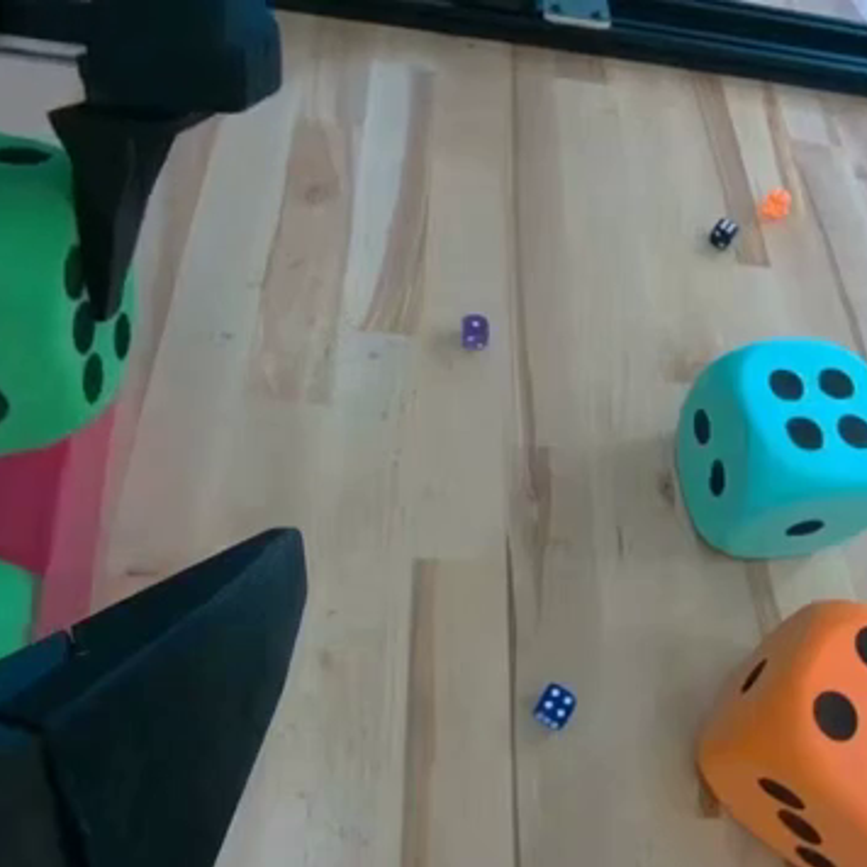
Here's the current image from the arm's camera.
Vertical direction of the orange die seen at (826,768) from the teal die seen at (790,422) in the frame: down
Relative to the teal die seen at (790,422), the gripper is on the left.
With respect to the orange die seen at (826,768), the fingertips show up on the left side of the frame.
